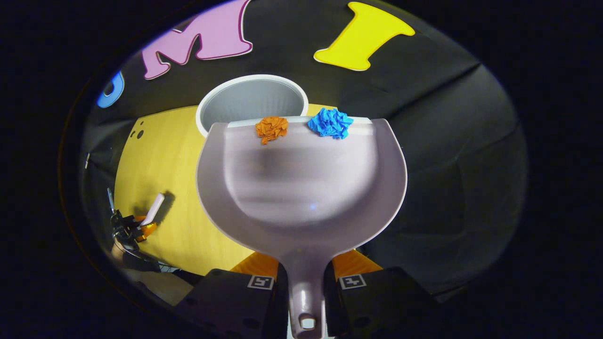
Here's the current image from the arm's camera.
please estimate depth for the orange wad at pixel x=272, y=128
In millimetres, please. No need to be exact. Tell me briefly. It's 159 millimetres away.
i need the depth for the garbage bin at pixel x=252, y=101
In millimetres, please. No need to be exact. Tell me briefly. Approximately 366 millimetres.
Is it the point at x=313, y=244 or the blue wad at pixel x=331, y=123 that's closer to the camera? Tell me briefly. The point at x=313, y=244 is the nearer one.
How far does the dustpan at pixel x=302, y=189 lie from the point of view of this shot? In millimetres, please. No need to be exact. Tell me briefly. Close to 153 millimetres.
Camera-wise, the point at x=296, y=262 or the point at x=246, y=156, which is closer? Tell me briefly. Pretty sure it's the point at x=296, y=262.
